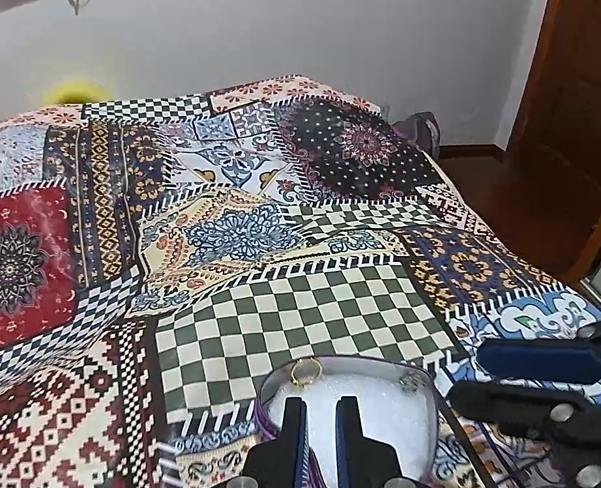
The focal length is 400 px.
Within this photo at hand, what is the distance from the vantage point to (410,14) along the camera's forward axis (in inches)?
55.52

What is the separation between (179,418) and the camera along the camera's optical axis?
0.678 feet

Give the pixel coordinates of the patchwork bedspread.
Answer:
(298, 307)

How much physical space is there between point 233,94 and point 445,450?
706mm

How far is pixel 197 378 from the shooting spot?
0.227m

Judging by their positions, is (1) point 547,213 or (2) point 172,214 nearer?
(2) point 172,214

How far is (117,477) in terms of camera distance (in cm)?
18.1

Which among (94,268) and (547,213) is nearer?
(94,268)

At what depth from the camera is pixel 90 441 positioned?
0.193 m

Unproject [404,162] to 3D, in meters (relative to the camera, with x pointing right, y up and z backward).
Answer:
(0.176, 0.144, -0.667)

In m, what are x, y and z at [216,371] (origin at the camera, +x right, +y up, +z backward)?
(-0.052, -0.077, -0.233)

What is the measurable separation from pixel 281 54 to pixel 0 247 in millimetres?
1198

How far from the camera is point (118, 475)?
0.182 metres

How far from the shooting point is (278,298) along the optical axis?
0.285 metres

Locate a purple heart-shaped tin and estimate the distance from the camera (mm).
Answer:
(266, 424), 180 mm

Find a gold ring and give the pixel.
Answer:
(306,372)

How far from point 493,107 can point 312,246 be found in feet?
6.603

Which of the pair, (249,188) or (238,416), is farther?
(249,188)

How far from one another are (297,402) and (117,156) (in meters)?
0.517

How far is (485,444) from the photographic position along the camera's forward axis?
20.3cm
